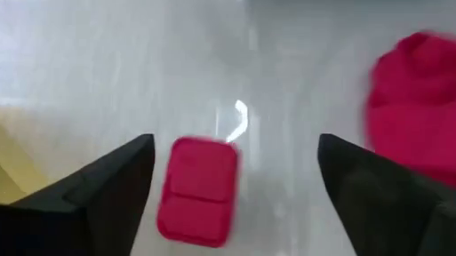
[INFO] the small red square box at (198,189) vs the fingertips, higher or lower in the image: Lower.
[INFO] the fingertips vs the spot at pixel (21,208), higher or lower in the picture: Higher.
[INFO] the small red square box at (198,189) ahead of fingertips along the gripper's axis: 5.7 centimeters.
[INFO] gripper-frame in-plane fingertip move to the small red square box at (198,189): Left 2.0 centimeters and down 6.3 centimeters.
